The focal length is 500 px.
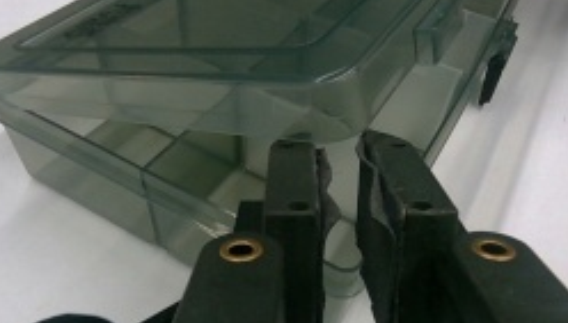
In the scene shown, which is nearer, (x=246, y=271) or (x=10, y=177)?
(x=246, y=271)

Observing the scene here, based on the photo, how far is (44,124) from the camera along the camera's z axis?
14.1 cm

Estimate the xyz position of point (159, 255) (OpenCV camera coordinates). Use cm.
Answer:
(-4.2, 3.2, 16.7)

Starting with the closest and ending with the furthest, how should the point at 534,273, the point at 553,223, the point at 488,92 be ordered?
1. the point at 534,273
2. the point at 553,223
3. the point at 488,92

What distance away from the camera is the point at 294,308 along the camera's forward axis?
7.8cm

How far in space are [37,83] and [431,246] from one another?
0.393ft

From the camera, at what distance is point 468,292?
66mm

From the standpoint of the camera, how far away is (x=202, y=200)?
0.122 meters

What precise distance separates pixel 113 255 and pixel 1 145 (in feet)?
0.242

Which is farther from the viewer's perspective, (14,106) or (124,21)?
(124,21)

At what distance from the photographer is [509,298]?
0.062 m

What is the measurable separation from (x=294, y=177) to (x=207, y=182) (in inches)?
3.92

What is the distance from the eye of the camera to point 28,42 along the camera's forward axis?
176 mm

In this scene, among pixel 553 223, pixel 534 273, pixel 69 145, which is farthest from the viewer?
pixel 553 223

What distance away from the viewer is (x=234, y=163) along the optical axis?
0.191 m

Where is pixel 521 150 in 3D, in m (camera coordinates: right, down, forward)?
(0.105, -0.005, 0.217)

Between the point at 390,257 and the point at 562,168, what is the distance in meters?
0.166

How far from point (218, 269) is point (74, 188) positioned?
0.122 metres

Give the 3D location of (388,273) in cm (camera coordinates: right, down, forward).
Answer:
(1.7, 1.9, 8.1)

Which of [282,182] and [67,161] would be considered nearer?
[282,182]

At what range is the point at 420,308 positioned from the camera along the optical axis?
0.259 feet

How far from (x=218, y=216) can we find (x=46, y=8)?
0.212m

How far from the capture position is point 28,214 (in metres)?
0.176
